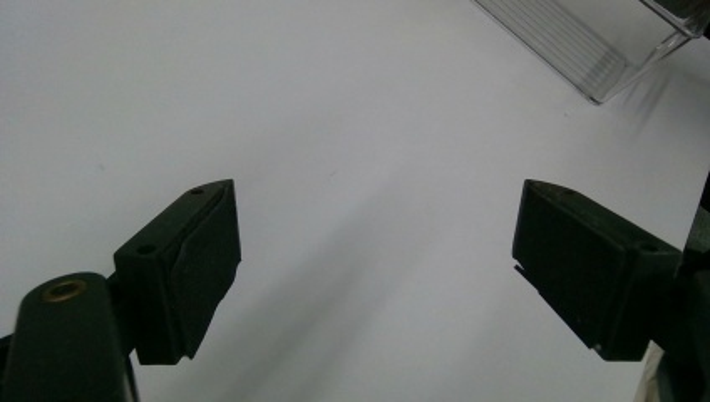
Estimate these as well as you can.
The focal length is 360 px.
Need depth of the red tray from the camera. Can't see any red tray.
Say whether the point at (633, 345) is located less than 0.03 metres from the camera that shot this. No.
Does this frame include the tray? Yes.
